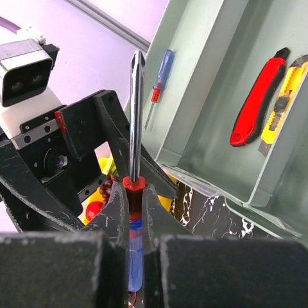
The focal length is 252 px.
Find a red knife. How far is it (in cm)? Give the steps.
Position in the image: (260, 96)
Endpoints: (240, 146), (279, 51)
Size in pixels = sqrt((279 - 240)^2 + (146 - 51)^2) = 103 px
True size ≈ 15.5 cm
Distance from the camera = focal length * true size / size in pixels = 252 * 15.5 / 103 = 37.9 cm
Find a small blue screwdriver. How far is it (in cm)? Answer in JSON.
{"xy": [158, 83], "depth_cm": 47.5}
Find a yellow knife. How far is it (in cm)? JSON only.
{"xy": [284, 90], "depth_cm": 34.4}
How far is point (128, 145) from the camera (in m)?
0.240
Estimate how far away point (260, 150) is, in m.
0.353
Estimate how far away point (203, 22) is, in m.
0.438
